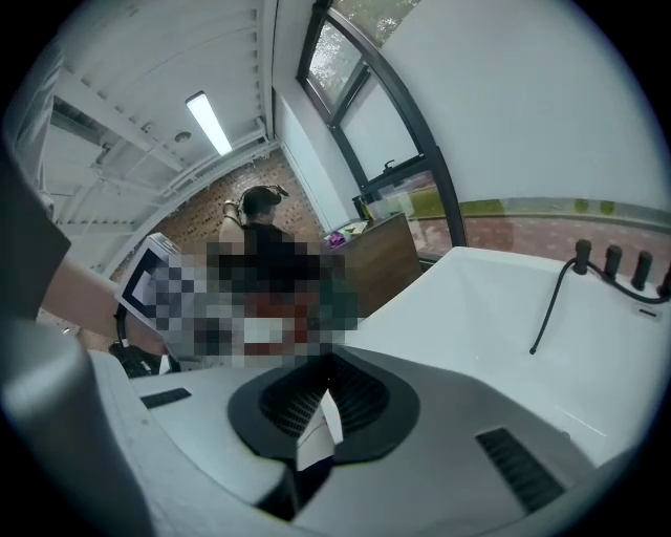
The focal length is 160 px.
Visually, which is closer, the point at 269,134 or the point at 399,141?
the point at 399,141

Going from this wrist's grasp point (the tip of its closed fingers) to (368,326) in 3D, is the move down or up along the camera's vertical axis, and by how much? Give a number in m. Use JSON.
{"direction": "down", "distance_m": 0.137}

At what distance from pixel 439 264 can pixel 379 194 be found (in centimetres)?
127.7

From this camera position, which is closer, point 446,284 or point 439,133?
point 446,284

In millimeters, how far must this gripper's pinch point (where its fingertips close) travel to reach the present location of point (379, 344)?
438

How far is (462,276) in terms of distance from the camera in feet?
1.66

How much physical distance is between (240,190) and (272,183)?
56.6cm

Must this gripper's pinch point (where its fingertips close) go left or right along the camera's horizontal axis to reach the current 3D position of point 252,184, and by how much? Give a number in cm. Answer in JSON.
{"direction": "left", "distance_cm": 140.2}

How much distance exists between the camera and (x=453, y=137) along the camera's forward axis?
2.038ft

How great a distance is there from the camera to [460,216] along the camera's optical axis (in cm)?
87.1

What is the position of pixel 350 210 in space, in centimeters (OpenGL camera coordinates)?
(18.9, 59.1, -165.6)

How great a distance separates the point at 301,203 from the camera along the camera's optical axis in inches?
107.29

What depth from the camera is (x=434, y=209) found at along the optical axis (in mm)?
1063

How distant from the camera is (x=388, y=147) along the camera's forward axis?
105.2 cm

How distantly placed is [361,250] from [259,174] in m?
2.65

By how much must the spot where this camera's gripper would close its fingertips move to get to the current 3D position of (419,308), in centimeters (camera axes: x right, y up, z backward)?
(30.6, -9.9, -39.2)

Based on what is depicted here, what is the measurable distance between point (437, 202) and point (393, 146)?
1.783 feet

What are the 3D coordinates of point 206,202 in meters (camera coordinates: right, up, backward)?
(-2.220, 1.085, -2.234)

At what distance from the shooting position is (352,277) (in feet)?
2.67

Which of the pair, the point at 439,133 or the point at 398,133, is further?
the point at 398,133

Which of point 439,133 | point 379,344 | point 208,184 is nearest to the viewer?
point 379,344

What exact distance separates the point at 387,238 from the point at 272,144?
2824 millimetres

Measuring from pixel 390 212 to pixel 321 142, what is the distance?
1.26 m

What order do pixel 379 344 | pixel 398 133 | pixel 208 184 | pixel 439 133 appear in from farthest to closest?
pixel 208 184 > pixel 398 133 > pixel 439 133 > pixel 379 344

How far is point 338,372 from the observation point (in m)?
0.09

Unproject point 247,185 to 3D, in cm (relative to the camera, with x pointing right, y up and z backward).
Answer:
(-147.9, 138.9, -239.9)

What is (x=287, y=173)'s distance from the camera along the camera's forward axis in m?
2.56
